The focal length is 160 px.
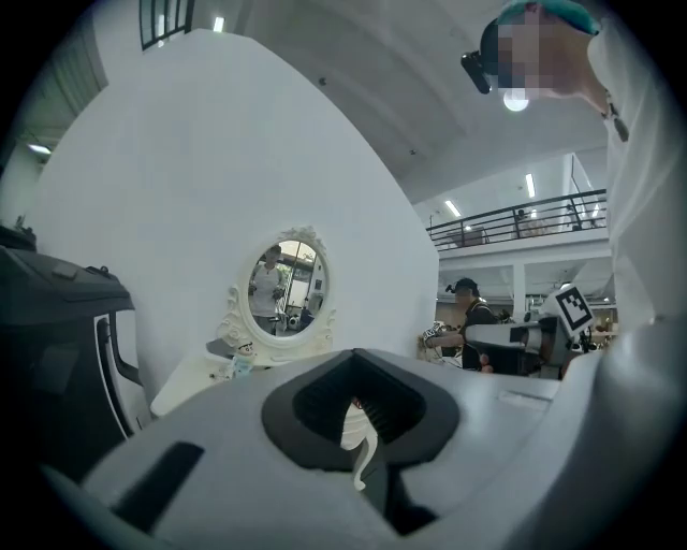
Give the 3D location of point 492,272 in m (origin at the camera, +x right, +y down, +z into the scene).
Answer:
(3.239, -0.006, 2.914)

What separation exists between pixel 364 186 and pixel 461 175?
177.82 inches

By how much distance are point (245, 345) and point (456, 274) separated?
14.416ft

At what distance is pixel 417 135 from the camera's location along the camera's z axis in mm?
3469

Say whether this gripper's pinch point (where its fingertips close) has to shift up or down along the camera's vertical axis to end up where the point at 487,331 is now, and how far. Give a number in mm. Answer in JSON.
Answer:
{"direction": "down", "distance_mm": 22}

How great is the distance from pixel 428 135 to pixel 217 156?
197.53 inches

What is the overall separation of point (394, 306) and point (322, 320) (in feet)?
2.245

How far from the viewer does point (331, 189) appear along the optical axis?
1074 mm

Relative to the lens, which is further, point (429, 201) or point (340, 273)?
point (429, 201)

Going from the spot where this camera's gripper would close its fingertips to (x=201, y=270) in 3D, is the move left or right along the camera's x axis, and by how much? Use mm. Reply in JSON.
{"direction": "left", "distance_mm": 707}

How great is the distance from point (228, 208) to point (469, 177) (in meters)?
5.588

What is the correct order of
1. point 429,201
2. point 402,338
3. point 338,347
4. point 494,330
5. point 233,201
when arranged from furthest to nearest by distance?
1. point 429,201
2. point 402,338
3. point 338,347
4. point 233,201
5. point 494,330

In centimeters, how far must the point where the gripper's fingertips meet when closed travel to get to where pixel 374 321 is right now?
116.6

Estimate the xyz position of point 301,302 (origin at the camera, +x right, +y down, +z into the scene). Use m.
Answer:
(-0.274, 0.179, 0.949)

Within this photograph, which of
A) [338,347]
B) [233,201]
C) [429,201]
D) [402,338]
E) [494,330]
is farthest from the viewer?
[429,201]

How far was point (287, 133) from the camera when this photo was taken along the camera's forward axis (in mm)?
889

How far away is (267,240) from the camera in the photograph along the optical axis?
826mm

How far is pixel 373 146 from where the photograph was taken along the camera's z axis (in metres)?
4.086

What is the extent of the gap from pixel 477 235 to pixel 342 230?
3831 millimetres

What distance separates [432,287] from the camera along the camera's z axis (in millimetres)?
1807

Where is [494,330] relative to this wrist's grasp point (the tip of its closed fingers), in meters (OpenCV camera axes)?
(0.179, 0.020, 0.048)

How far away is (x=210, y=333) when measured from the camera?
24.87 inches

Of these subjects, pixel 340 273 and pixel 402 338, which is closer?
pixel 340 273

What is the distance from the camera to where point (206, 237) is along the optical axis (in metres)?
0.647

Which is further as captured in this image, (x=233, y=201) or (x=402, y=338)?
(x=402, y=338)

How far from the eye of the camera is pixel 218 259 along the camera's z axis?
0.680 metres

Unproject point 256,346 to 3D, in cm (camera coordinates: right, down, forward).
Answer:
(-47.5, 38.8, 74.6)
